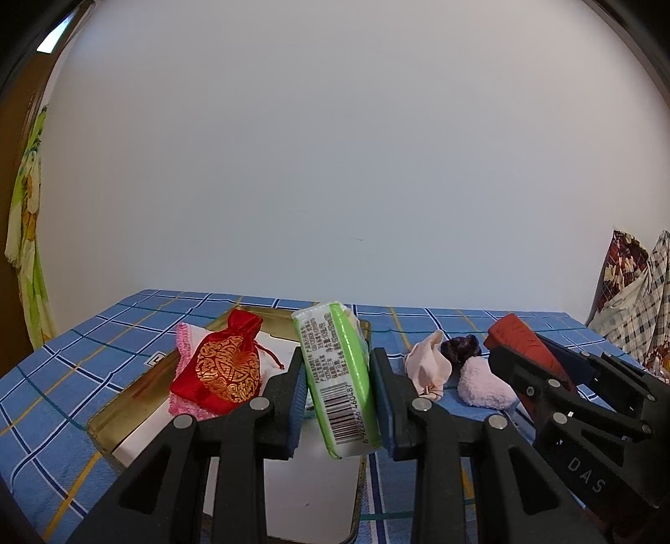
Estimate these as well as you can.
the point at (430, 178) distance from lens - 0.456 m
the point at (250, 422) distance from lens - 0.068 m
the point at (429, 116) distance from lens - 0.413 m
